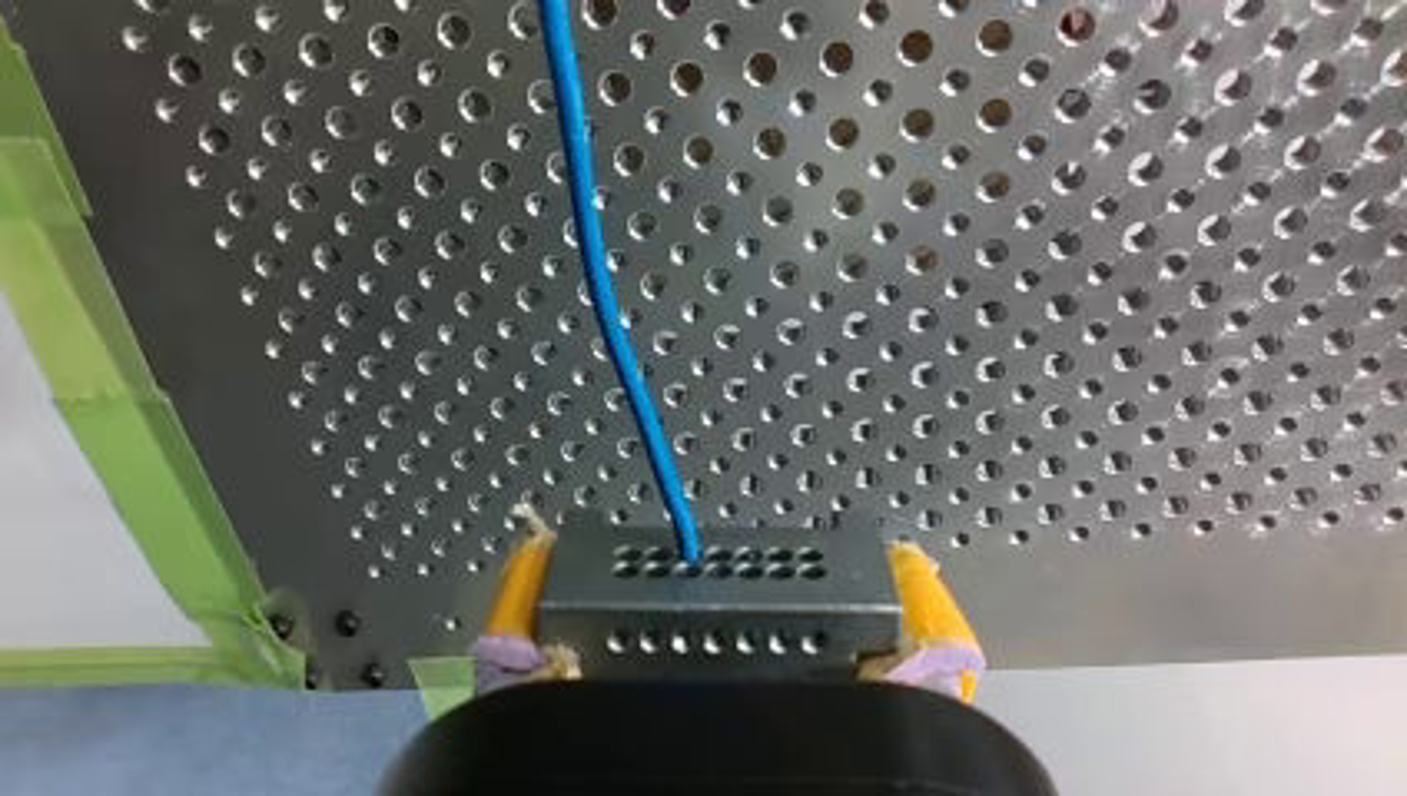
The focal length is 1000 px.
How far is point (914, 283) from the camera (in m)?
0.298
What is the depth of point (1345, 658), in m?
0.368
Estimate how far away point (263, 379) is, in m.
0.340
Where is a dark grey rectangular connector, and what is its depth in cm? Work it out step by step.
Position in the image: (778, 608)
Edge pixels: (546, 594), (894, 598)
Apparent size = √((894 - 546)² + (598 - 594)²) = 348 px
Actual size ≈ 4.1 cm
Distance = focal length × actual size / apparent size = 1000 × 4.1 / 348 = 11.8 cm
